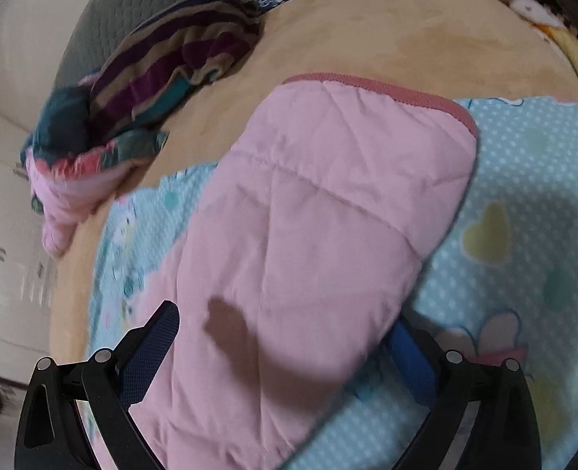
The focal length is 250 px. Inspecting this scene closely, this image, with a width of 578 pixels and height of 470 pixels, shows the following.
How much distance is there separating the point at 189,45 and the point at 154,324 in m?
0.39

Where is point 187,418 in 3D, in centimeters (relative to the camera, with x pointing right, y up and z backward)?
(-5.7, -10.6, -10.2)

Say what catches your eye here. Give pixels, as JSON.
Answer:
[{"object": "grey headboard", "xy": [128, 27]}]

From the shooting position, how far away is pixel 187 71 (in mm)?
290

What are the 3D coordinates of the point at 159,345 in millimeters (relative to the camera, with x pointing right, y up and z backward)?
(-54, -47, -85)

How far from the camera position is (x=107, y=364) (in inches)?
2.12

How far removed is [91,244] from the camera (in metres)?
0.32

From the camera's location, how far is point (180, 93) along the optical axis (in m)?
0.31

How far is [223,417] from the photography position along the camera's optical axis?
9.3cm

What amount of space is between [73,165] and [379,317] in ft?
1.42

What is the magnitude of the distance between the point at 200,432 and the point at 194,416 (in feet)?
0.04

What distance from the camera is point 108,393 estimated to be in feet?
0.13

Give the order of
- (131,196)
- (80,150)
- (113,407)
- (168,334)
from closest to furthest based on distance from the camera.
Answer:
(113,407) → (168,334) → (131,196) → (80,150)

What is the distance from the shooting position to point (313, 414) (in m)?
0.08

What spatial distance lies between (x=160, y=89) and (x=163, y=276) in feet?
1.09

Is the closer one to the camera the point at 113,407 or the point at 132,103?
the point at 113,407

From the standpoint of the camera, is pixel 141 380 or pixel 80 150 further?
pixel 80 150

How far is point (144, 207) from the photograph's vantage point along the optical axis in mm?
210
